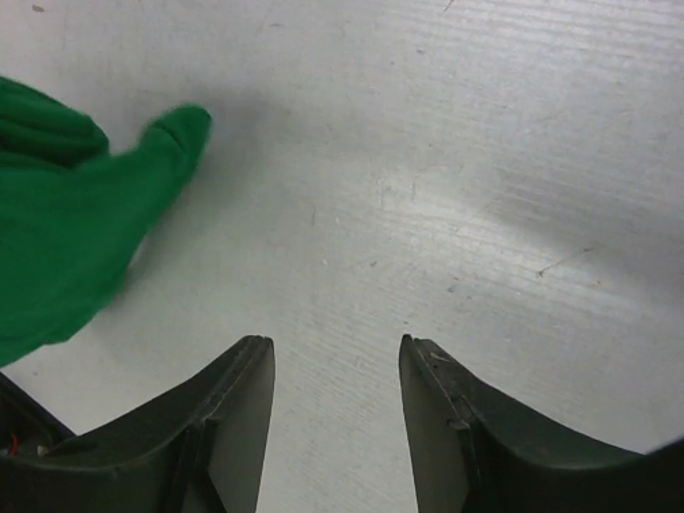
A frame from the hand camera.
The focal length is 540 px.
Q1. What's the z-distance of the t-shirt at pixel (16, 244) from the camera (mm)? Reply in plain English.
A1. The distance from the camera to the t-shirt at pixel (16, 244) is 214 mm.

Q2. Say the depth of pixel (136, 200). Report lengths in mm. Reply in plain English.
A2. Relative to the camera, pixel (136, 200) sits at a depth of 237 mm.

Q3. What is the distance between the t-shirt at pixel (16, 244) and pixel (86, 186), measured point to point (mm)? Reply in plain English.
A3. The 3D distance between the t-shirt at pixel (16, 244) and pixel (86, 186) comes to 37 mm.

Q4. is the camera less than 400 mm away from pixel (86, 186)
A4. Yes

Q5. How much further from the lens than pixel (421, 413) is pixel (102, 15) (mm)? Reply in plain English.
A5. The depth of pixel (102, 15) exceeds that of pixel (421, 413) by 169 mm.

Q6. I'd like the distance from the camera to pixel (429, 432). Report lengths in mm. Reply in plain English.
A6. The camera depth at pixel (429, 432) is 110 mm.

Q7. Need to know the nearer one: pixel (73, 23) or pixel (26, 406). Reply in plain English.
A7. Checking pixel (73, 23) against pixel (26, 406), the one with less depth is pixel (73, 23).

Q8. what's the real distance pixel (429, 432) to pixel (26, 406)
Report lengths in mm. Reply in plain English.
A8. Measured point to point, pixel (429, 432) and pixel (26, 406) are 522 mm apart.

